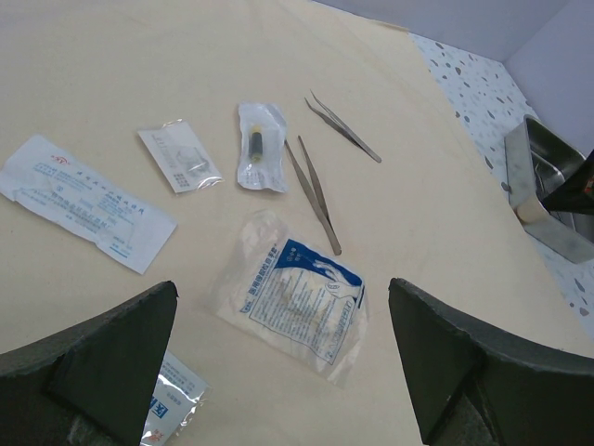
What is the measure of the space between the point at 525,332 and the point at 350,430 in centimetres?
25.7

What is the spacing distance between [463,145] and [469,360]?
1.741 ft

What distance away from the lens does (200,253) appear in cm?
27.7

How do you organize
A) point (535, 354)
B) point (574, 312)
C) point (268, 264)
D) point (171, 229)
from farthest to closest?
point (574, 312) → point (268, 264) → point (171, 229) → point (535, 354)

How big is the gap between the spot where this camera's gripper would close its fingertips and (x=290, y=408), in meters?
0.146

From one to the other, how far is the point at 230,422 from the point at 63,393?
0.590 ft

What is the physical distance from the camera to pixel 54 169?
24.7cm

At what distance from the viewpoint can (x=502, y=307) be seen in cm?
40.3

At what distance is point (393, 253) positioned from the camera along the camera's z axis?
1.212 feet

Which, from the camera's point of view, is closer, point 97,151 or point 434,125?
point 97,151

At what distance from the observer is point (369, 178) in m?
0.409

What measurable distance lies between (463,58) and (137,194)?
71.7 centimetres

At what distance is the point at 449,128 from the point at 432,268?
27.1 cm

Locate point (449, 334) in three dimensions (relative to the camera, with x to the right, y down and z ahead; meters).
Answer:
(0.037, 0.027, 0.092)

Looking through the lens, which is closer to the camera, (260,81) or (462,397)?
(462,397)

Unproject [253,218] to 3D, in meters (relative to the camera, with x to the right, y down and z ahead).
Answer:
(-0.042, -0.006, 0.313)

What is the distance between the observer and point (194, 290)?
261mm

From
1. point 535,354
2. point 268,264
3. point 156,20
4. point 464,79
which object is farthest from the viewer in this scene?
point 464,79

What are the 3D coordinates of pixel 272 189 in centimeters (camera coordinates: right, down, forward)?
(-2.8, -3.4, 33.0)

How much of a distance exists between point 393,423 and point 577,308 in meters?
0.361

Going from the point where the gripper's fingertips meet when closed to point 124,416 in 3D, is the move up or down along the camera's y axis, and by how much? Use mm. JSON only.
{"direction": "down", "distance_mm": 30}

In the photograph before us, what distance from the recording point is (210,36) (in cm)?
40.3

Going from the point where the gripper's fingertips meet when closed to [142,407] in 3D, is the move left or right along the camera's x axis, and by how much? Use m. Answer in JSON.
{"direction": "left", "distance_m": 0.043}

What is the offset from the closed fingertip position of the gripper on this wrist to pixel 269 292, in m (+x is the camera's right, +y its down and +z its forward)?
(-0.018, 0.027, 0.135)

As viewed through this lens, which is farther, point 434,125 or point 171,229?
point 434,125

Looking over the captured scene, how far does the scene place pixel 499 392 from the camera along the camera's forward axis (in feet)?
0.229

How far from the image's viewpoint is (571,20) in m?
0.711
